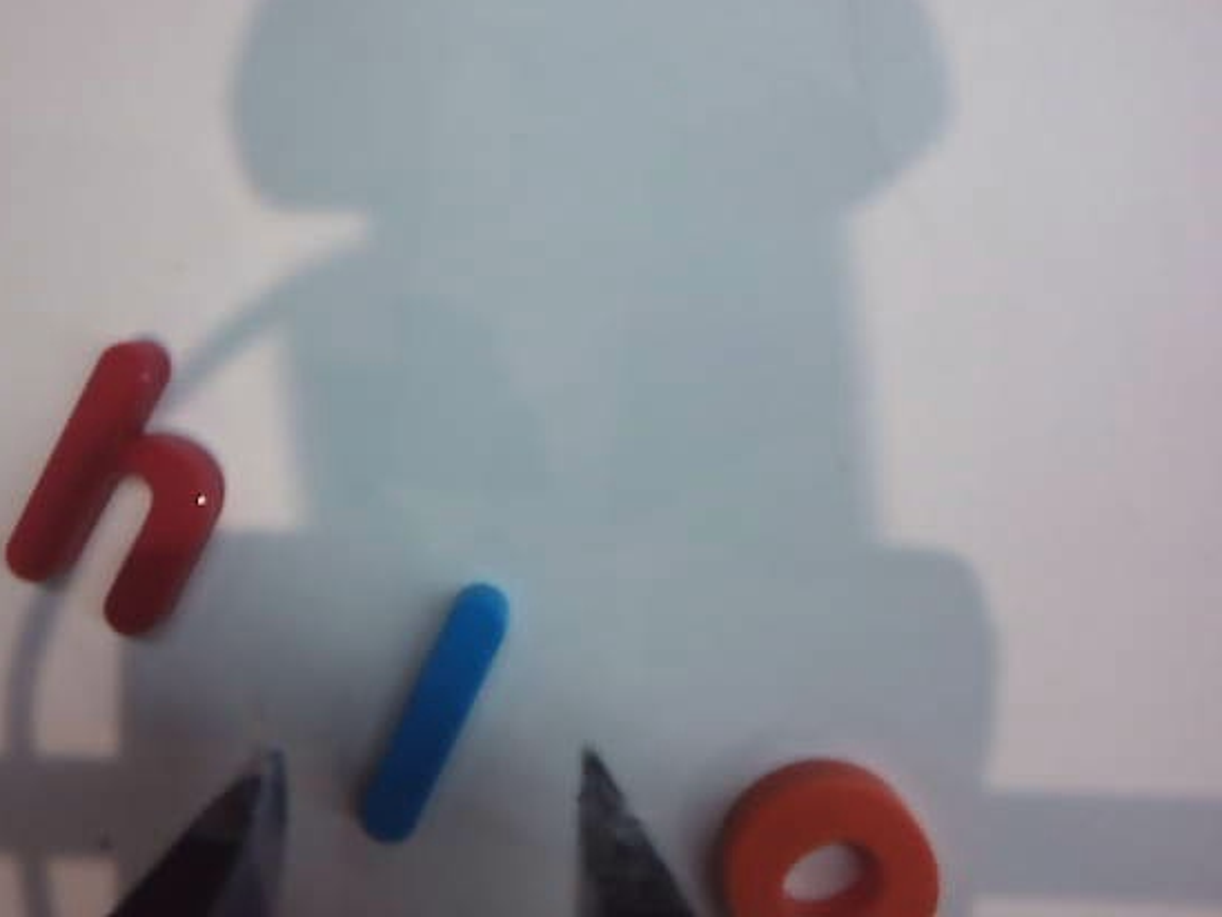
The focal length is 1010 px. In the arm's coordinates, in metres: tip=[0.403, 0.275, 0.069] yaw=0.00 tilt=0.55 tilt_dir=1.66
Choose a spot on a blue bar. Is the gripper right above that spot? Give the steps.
Blue bar: at (435, 706)
Where the gripper would land: (463, 688)
Offset right in the image: about -0.004 m
Offset up in the image: about -0.003 m
Image right, in the arm's axes = (cos(yaw), sin(yaw)) = (cos(0.00), sin(0.00)) = (1.000, 0.000)
Image up, in the arm's axes = (-sin(yaw), cos(yaw)) = (0.000, 1.000)
Move = offset right * image right + offset up * image up = -0.004 * (1.000, 0.000) + (-0.003) * (0.000, 1.000) = (-0.004, -0.003) m
Target = tip + move = (0.403, 0.275) + (-0.004, -0.003) = (0.399, 0.272) m
Length of the move = sqrt((-0.004)^2 + (-0.003)^2) = 0.005 m
Lined up (within 0.02 m)? 0.005 < 0.02, so yes
